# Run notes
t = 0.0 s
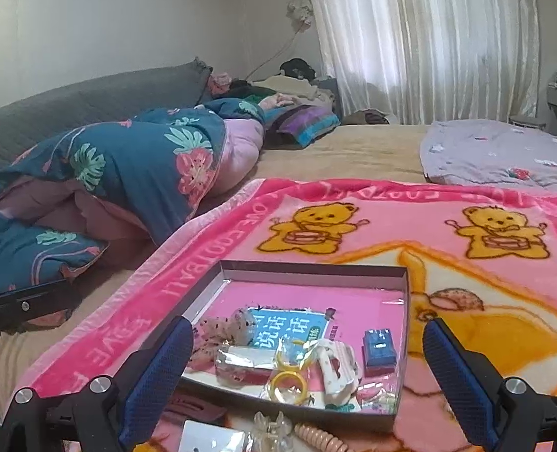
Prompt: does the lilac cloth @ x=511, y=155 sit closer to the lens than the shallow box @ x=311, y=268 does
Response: Nope.

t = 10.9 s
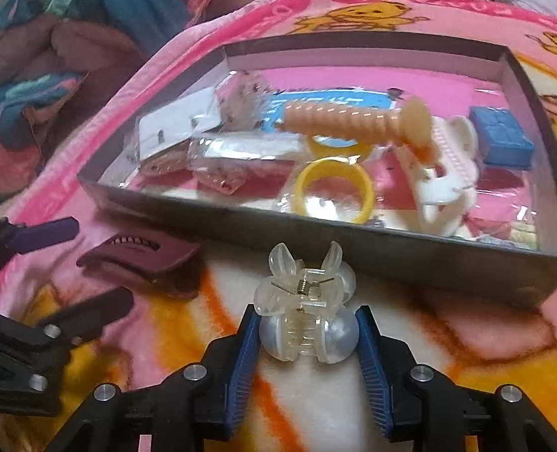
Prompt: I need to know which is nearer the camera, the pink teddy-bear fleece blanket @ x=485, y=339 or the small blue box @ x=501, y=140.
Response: The pink teddy-bear fleece blanket.

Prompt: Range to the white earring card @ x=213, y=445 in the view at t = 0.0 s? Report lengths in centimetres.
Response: Approx. 22.7 centimeters.

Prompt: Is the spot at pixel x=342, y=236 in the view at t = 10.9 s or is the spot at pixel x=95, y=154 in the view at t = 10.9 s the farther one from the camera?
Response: The spot at pixel x=95, y=154 in the view at t = 10.9 s.

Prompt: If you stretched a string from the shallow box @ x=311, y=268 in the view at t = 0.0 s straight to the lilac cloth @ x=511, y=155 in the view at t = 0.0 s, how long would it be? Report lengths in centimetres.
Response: Approx. 87.1 centimeters.

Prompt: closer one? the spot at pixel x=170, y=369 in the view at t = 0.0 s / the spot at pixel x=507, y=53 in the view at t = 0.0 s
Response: The spot at pixel x=170, y=369 in the view at t = 0.0 s.

